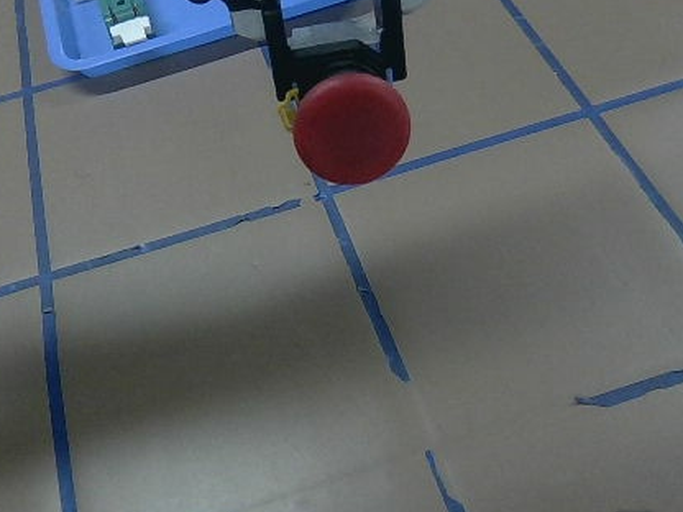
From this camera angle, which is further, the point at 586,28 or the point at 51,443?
the point at 586,28

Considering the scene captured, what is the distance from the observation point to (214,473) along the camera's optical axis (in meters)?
0.503

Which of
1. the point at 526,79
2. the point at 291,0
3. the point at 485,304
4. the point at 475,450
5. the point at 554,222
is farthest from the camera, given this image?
the point at 291,0

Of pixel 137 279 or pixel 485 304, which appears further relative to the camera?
pixel 137 279

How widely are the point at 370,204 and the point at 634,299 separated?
0.213 m

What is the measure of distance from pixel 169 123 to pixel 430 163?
245 millimetres

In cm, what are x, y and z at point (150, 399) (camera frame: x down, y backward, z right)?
(10.2, -53.9, -13.6)

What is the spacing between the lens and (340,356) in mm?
546

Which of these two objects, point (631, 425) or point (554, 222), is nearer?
point (631, 425)

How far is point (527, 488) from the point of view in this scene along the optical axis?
47.9 cm

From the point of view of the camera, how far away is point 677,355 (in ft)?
1.716

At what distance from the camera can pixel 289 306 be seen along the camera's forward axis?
575 millimetres

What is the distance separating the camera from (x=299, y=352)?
551 mm

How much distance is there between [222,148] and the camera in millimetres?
678

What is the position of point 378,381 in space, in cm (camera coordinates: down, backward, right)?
(8.7, -53.2, 2.6)

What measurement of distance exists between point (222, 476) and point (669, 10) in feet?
1.919

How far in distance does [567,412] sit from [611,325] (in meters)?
0.076

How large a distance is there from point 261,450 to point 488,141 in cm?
32.2

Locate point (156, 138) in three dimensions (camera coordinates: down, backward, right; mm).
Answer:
(-107, -693, -169)

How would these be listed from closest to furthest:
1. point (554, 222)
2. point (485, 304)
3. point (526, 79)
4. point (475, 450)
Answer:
point (475, 450)
point (485, 304)
point (554, 222)
point (526, 79)

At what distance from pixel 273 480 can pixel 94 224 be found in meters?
0.279

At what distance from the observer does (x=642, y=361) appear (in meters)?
0.522

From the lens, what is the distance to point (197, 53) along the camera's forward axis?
2.485ft
